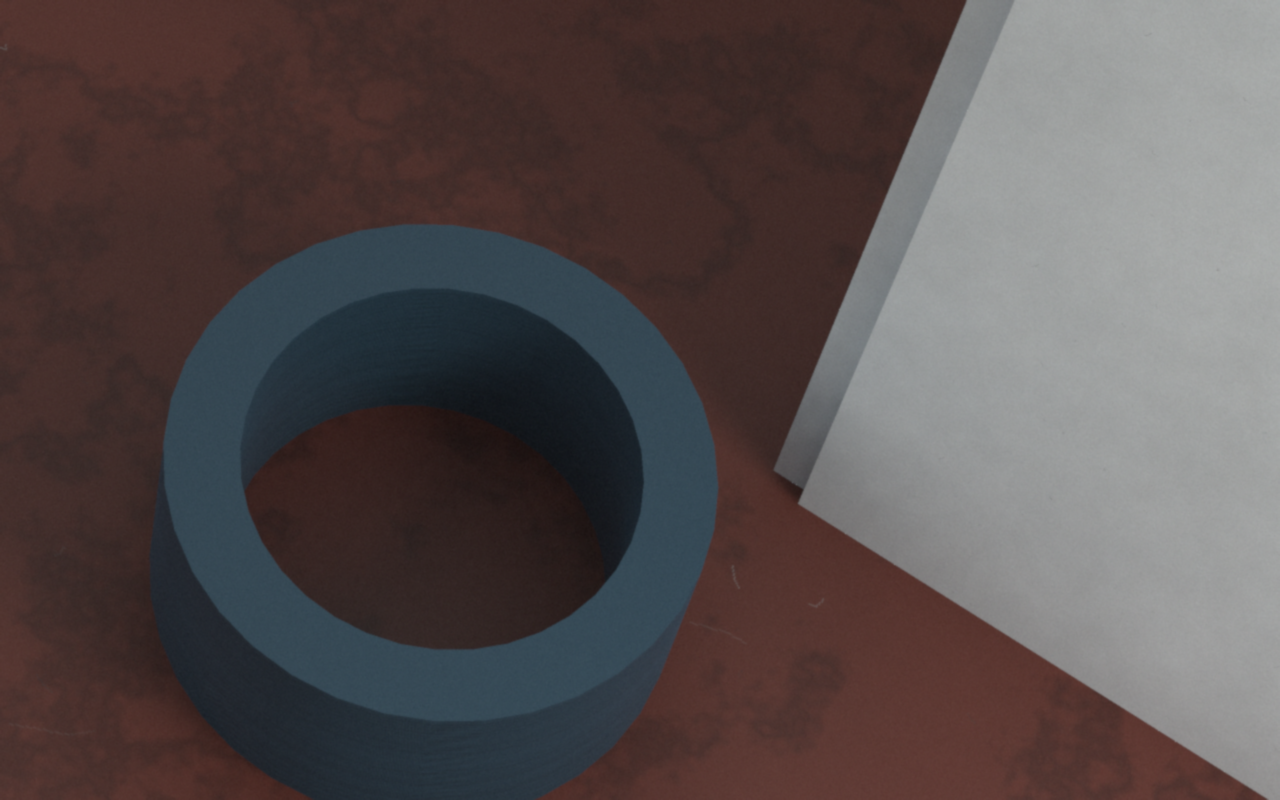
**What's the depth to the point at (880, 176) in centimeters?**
I'd say 87 centimeters.

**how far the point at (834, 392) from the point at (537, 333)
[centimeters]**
About 6 centimeters, straight-line.

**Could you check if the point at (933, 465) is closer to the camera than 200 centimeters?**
Yes

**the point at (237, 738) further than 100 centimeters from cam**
No

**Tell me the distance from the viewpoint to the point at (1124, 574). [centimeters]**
78 centimeters or so.

